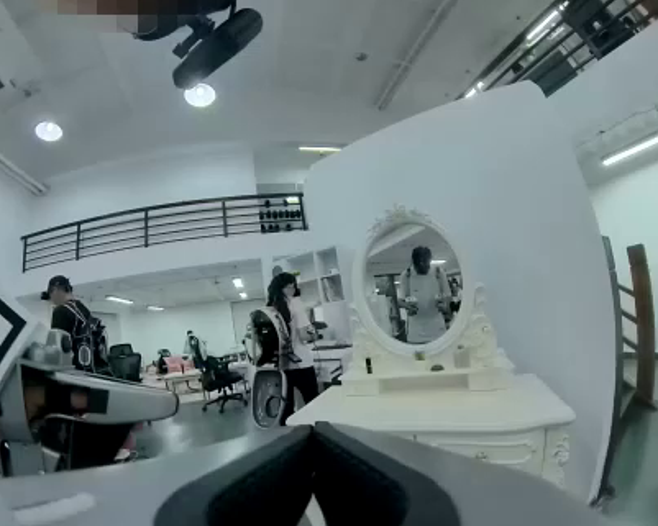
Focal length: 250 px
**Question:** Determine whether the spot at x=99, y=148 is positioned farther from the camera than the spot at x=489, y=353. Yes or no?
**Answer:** Yes

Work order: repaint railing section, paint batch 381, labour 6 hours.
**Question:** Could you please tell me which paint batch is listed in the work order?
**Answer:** The work order lists paint batch 381.

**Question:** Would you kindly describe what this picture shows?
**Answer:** The picture shows a bright, white-walled indoor space with a white piece of furniture in front of a curved wall, two people wearing gear on their backs, office chairs and desks behind them, and a railed upper level.

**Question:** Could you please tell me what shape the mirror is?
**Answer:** The mirror is oval.

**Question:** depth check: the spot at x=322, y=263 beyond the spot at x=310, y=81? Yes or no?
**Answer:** No

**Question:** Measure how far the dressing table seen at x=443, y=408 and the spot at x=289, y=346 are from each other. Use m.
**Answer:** 1.19 metres

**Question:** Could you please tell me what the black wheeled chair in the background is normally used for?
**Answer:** It is normally used for sitting on, usually while working at a desk.

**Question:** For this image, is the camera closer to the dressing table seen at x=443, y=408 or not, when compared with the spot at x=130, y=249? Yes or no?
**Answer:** Yes

